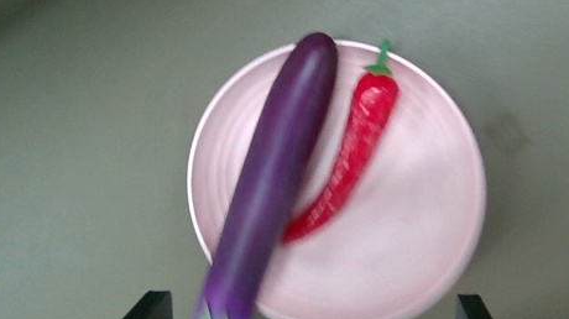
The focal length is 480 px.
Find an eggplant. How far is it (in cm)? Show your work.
Location: (266, 204)
Opposite edges: (228, 211), (283, 230)
Size in pixels = √((283 − 228)² + (230 − 211)²) = 58 px
Real size ≈ 3.8 cm
Depth = focal length × real size ÷ size in pixels = 480 × 3.8 ÷ 58 = 31.4 cm
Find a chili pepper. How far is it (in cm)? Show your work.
Location: (353, 160)
Opposite edges: (310, 232), (389, 70)
Size in pixels = √((389 − 310)² + (232 − 70)²) = 180 px
Real size ≈ 12.4 cm
Depth = focal length × real size ÷ size in pixels = 480 × 12.4 ÷ 180 = 33.1 cm
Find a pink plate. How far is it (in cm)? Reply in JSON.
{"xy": [416, 228], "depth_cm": 33.4}
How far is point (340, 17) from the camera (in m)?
0.331
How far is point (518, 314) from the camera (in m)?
0.335
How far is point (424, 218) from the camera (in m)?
0.332
